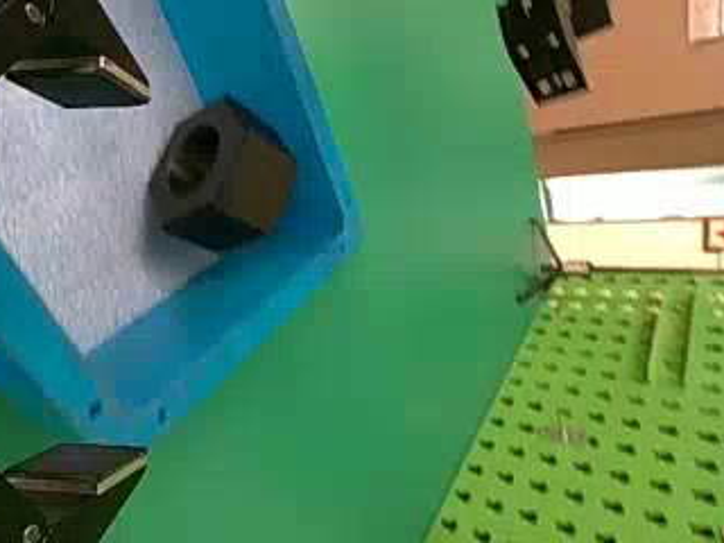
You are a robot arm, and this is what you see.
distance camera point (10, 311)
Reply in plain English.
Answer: I'd estimate 191 mm.
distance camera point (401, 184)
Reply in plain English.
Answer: I'd estimate 618 mm.
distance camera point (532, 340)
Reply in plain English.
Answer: I'd estimate 960 mm.
